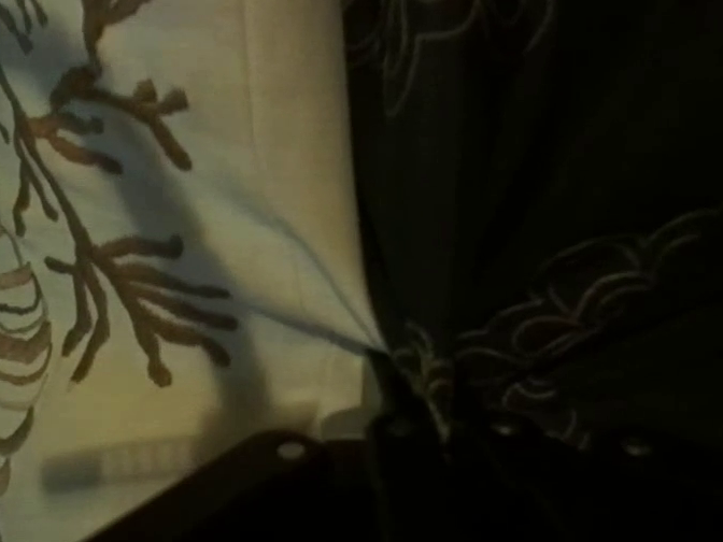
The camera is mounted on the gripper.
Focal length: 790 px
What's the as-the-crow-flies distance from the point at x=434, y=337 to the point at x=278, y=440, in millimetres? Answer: The distance is about 48 millimetres.
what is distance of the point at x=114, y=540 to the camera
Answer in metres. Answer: 0.096 metres.
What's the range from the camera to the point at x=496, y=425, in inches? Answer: It's roughly 5.1 inches from the lens.
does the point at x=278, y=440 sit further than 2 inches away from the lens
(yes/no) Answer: Yes.
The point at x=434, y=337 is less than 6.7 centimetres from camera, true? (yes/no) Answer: No.
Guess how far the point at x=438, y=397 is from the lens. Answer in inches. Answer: Looks like 5.6 inches.
